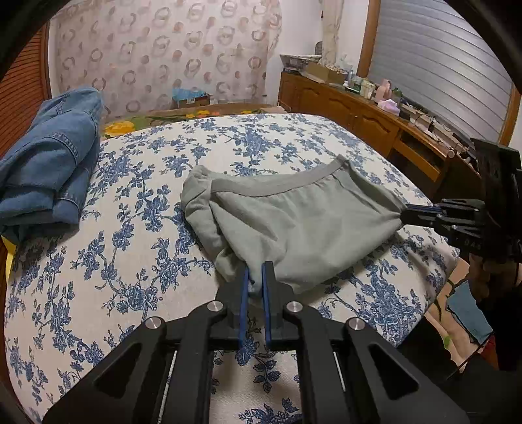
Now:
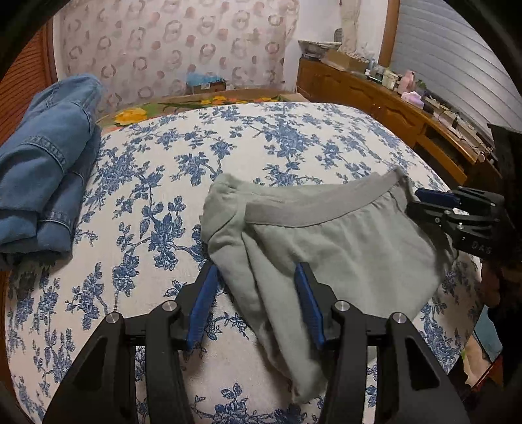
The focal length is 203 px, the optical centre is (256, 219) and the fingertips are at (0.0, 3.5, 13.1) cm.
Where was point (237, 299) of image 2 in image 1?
[204, 244]
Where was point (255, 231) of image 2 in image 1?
[217, 196]
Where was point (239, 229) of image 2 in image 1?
[208, 199]
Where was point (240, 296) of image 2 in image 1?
[205, 239]
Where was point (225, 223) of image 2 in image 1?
[198, 195]
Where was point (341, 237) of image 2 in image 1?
[284, 205]
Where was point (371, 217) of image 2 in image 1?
[311, 191]
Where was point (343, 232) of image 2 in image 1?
[286, 202]
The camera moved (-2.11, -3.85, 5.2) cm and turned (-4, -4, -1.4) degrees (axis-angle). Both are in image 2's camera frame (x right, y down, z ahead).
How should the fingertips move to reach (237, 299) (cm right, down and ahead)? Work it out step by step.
Match in image 1: (204, 244)
Lens distortion: small
Corrected for the turn = (204, 244) rotated by (4, 4, 1.4) degrees = (219, 228)
Disparity in y = 228 - 299 = -71 px
Pixels from centre = 228 - 219 = 9 px
Depth = (focal length * move down - pixels from centre * move ahead) / disparity = (203 * (-3.85) - 9 * 5.2) / (-71) = (-781.55 - 46.8) / (-71) = -828.35 / (-71) = 11.7 cm
Right of the camera: about -1.1 cm
Down from the camera: about 4.9 cm
From the fingertips = (right, down, depth) - fingertips = (-1.1, 4.9, 11.7) - (0.0, 3.5, 13.1) = (-1.1, 1.4, -1.4) cm
Would the fingertips close on that exact spot? maybe
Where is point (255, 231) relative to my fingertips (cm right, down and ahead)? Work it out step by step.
Match in image 1: (217, 196)
Lens distortion: small
Corrected for the turn = (217, 196) rotated by (4, 4, 1.4) degrees = (232, 181)
Disparity in y = 181 - 231 = -50 px
Pixels from centre = 181 - 219 = -38 px
Depth = (focal length * move down - pixels from centre * move ahead) / disparity = (203 * (-3.85) - (-38) * 5.2) / (-50) = (-781.55 - (-197.6)) / (-50) = -583.95 / (-50) = 11.7 cm
Right of the camera = (x - centre x) * depth / focal length = (255 - 256) * 11.7 / 203 = -0.1 cm
Down from the camera = (y - centre y) * depth / focal length = (231 - 219) * 11.7 / 203 = 0.7 cm
From the fingertips = (right, down, depth) - fingertips = (-0.1, 0.7, 11.7) - (0.0, 3.5, 13.1) = (-0.1, -2.8, -1.4) cm
Would the fingertips close on that exact spot? no
